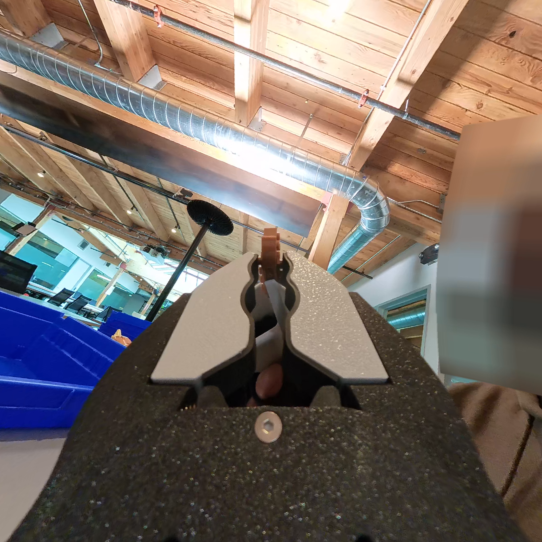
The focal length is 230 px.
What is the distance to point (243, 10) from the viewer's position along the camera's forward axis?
160.0 cm

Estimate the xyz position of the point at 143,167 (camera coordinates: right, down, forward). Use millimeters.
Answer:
(-1421, -1150, 2554)

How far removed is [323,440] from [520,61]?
2710mm

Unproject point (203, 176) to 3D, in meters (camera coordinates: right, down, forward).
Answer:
(-0.752, -1.061, 2.576)

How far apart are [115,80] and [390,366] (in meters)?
3.037

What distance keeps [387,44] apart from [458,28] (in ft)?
1.433

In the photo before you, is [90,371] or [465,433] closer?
[465,433]

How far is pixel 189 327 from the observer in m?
0.079

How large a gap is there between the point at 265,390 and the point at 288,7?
2680 millimetres

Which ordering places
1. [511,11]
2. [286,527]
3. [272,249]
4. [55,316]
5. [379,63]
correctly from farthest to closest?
[379,63], [511,11], [55,316], [272,249], [286,527]

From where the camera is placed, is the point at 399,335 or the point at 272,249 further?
the point at 272,249

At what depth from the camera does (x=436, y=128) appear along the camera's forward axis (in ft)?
5.284

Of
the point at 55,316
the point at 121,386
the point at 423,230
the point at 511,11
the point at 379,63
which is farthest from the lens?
the point at 423,230

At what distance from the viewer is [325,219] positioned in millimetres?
2344

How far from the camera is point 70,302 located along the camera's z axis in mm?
4669

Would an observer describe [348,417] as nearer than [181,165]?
Yes

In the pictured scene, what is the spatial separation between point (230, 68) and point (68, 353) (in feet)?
9.448

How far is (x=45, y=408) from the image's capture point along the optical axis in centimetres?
25.6

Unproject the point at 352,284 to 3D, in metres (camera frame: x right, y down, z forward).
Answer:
(1.638, 0.275, 4.589)

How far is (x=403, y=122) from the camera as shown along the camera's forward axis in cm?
214.5

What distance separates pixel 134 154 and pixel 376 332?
3.226 m

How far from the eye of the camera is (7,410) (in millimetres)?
230

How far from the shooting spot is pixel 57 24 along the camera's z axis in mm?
2584
